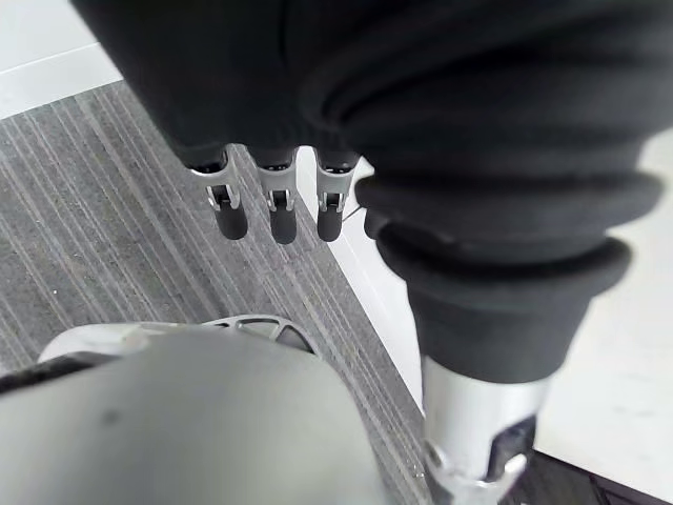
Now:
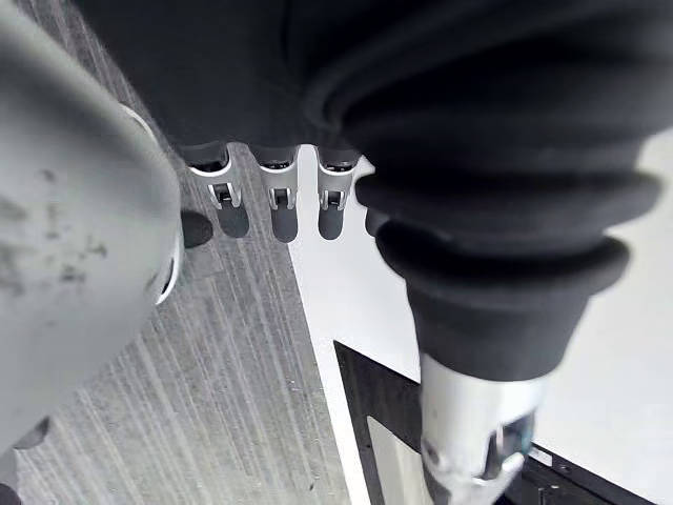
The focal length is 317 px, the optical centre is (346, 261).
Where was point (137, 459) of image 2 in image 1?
out of view
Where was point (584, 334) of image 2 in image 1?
out of view
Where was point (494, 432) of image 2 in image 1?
moved
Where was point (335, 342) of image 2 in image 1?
hidden
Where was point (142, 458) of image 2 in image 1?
out of view
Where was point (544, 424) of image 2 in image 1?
out of view
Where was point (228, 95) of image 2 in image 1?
on the gripper
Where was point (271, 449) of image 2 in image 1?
out of view
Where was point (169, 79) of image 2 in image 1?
on the gripper
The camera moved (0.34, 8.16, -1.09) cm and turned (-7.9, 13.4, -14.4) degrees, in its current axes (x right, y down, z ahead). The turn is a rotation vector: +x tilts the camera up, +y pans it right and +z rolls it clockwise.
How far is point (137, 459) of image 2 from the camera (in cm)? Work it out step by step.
In image 1: out of view, so can't triangulate
Estimated depth: about 64.5 cm
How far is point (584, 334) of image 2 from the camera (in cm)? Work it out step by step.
In image 1: out of view, so can't triangulate
Estimated depth: about 26.3 cm
